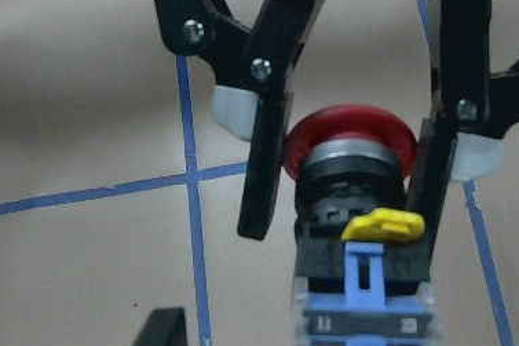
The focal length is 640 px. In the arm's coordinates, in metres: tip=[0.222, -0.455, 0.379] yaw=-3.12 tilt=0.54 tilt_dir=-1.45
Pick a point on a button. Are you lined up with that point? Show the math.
Button: pixel (361, 291)
Where the gripper would land: (377, 325)
Offset right in the image ≈ -0.005 m
Offset up in the image ≈ 0.009 m
Image right, in the arm's axes = (cos(yaw), sin(yaw)) = (cos(-3.12), sin(-3.12)) = (-1.000, -0.022)
Image up, in the arm's axes = (-sin(yaw), cos(yaw)) = (0.022, -1.000)
Move = offset right × image right + offset up × image up = -0.005 × (-1.000, -0.022) + 0.009 × (0.022, -1.000) = (0.005, -0.009) m
New position = tip + move = (0.222, -0.455) + (0.005, -0.009) = (0.227, -0.464) m
Length of the move = √(0.005² + (-0.009)²) = 0.010 m
Lined up (within 0.02 m)? 0.010 < 0.02, so yes
